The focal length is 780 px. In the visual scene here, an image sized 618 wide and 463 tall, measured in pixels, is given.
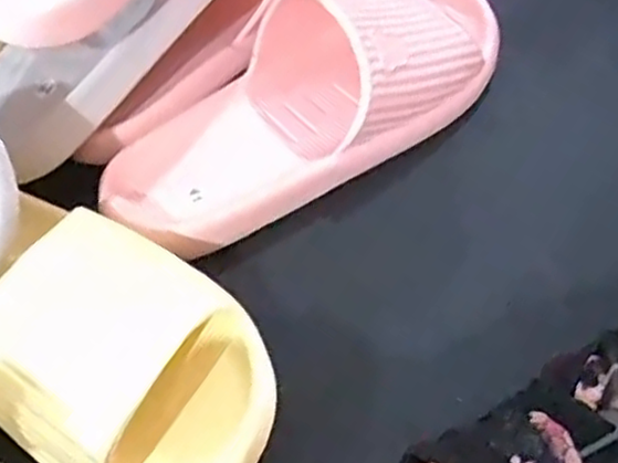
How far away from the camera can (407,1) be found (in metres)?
0.449

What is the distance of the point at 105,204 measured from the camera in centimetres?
39.6

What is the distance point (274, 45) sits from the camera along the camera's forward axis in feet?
1.496

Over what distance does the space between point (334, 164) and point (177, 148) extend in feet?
0.286

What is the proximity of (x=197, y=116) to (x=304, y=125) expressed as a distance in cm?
6.2

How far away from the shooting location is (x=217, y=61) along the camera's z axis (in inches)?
18.07

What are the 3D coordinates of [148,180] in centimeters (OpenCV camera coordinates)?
(-8.5, -2.7, 41.1)

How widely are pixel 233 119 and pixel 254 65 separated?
0.037m

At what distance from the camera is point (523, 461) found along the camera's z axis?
0.239 metres

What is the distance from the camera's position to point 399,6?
439 mm

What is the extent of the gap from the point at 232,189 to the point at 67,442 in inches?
6.33

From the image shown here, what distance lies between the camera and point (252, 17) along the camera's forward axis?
45.8 cm

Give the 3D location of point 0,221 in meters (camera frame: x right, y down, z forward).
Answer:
(-0.130, -0.004, 0.324)

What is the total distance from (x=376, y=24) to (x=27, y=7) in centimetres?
17.9

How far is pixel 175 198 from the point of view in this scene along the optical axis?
407mm

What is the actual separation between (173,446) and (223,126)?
190mm

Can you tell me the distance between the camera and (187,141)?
430 millimetres

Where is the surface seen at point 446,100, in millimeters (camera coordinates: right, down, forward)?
(75, -73, 428)
